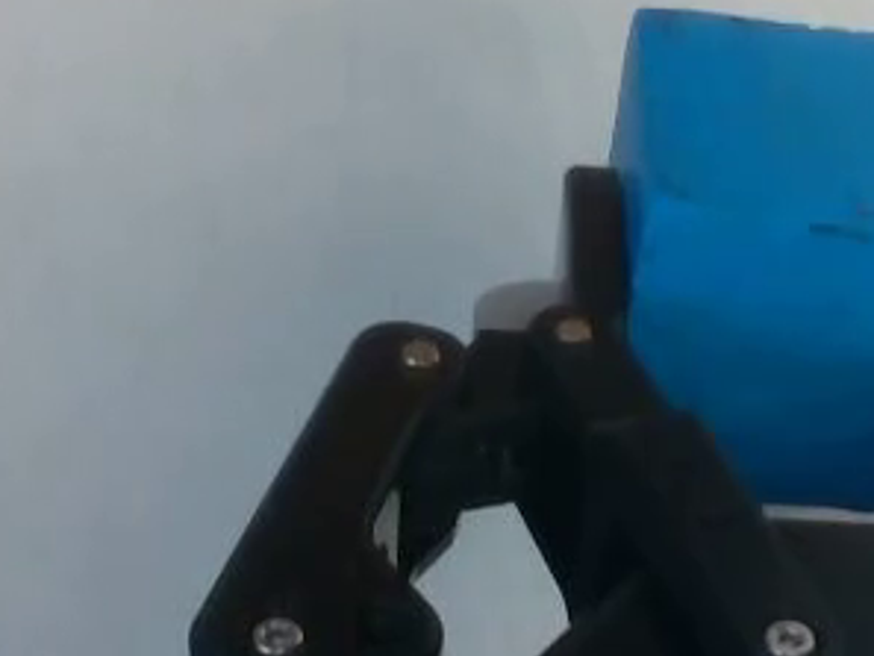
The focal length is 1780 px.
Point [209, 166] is 0.0 inches above the table.
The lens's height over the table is 16.0 inches.
